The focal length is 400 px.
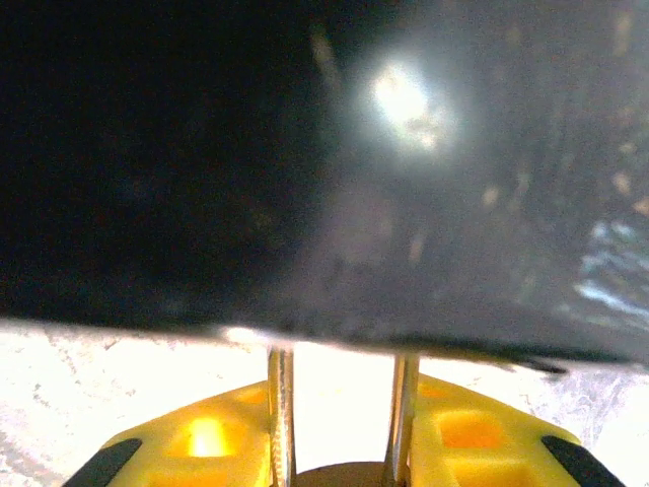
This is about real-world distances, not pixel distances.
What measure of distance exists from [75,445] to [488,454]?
4.01 inches

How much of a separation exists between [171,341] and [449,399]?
72 millimetres

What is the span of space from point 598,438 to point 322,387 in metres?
0.308

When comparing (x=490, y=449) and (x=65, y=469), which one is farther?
(x=65, y=469)

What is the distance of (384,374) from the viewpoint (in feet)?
0.515

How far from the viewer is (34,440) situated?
0.097m

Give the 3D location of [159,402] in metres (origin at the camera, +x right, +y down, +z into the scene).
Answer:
(-0.048, 0.044, 0.111)

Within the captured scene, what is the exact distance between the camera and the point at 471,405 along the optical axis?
7.1 centimetres

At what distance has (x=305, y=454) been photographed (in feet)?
0.485

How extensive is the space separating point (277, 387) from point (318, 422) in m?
0.077

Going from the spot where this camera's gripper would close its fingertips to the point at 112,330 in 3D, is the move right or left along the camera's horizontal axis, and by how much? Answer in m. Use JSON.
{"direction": "left", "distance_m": 0.054}

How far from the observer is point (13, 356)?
8.8 cm

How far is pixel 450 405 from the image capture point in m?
0.072

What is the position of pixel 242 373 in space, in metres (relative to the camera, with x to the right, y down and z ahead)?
(-0.027, 0.040, 0.122)

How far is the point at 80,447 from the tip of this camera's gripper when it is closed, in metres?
0.070

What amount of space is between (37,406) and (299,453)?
0.287ft

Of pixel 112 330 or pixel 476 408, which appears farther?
pixel 112 330

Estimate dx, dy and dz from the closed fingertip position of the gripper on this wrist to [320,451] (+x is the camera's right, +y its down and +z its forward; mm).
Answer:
(-5, 45, 59)

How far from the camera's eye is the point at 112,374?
0.332 feet

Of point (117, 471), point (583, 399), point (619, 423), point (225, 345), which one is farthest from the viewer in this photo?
point (619, 423)

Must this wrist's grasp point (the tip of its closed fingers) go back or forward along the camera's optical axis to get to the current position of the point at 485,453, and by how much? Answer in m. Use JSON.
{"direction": "back", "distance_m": 0.035}

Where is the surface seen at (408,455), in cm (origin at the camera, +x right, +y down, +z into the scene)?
(1.3, 3.5, 6.5)

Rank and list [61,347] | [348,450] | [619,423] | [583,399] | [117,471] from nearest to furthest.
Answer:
[117,471], [61,347], [348,450], [583,399], [619,423]

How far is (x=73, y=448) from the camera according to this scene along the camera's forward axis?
10.2 centimetres

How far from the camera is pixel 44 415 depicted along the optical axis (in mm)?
96

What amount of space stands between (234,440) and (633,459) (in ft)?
1.633

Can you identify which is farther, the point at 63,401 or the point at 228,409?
the point at 63,401
